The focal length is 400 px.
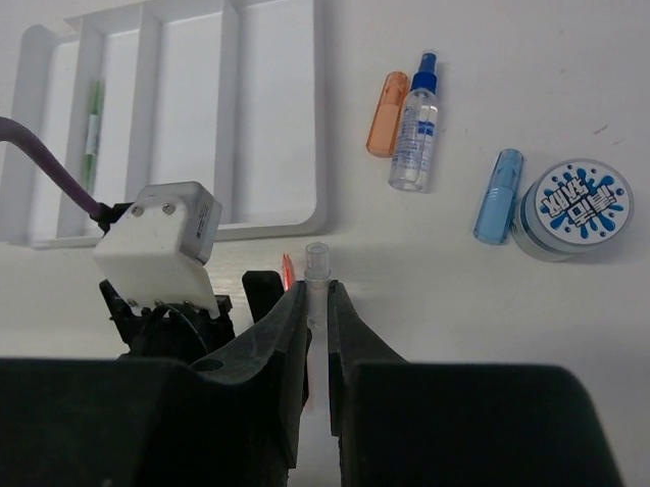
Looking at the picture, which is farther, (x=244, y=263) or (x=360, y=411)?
(x=244, y=263)

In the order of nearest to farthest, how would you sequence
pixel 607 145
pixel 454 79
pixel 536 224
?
pixel 536 224 < pixel 607 145 < pixel 454 79

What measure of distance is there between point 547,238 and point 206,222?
228mm

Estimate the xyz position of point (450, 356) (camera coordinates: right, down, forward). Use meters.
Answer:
(0.105, 0.095, 0.334)

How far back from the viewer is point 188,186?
209mm

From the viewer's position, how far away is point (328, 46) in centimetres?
41.1

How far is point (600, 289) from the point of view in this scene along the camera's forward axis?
0.31m

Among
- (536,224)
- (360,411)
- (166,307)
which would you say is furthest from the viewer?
(536,224)

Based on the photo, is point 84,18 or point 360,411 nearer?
point 360,411

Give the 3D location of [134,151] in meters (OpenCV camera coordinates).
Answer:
(-0.201, -0.097, 0.423)

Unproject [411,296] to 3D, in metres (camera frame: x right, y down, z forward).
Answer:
(0.076, 0.046, 0.350)

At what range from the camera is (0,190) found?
1.437 ft

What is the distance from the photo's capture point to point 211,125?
1.393ft

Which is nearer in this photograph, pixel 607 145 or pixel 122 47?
pixel 607 145

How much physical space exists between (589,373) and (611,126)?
8.14 inches

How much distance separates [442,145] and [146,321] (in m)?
0.28

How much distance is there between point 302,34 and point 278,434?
43.4 cm

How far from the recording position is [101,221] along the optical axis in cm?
21.5

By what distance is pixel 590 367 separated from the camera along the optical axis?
0.31 m

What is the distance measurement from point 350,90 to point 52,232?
0.37 metres

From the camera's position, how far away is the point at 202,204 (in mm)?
210

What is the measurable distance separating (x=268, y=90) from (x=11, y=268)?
35.7 cm

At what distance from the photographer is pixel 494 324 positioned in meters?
0.33
